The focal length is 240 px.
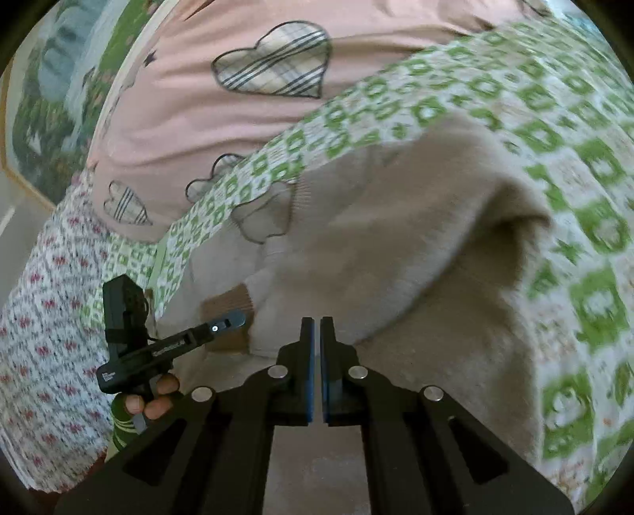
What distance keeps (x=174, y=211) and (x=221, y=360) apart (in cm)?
50.4

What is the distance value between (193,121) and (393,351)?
19.75 inches

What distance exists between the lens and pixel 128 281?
19.8 centimetres

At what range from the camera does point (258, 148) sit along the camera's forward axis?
445 millimetres

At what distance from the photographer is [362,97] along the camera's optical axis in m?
0.308

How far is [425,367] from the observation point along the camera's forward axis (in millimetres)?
120

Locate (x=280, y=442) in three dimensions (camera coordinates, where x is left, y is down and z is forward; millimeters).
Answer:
(29, 151, 161)

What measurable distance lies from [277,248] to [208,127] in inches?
12.33

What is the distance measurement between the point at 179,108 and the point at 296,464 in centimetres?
56.2

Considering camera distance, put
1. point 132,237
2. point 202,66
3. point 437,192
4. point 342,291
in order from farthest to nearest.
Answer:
point 132,237 > point 202,66 > point 342,291 > point 437,192

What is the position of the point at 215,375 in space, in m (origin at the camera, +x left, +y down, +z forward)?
(0.119, 0.136, 0.253)

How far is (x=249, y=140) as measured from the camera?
43.2 cm

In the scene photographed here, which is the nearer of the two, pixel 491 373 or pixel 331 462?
pixel 491 373

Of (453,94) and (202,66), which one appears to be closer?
(453,94)

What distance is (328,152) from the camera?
0.294 metres

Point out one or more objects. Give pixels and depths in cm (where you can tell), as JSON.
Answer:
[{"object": "brown ribbed cuff", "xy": [226, 305], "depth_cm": 27.5}, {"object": "white cloth", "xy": [48, 317]}, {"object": "pink quilt", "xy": [198, 119], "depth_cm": 38.1}, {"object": "sweater", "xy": [396, 258]}]

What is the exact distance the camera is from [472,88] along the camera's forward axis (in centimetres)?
17.2

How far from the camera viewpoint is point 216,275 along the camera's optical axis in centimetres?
35.3
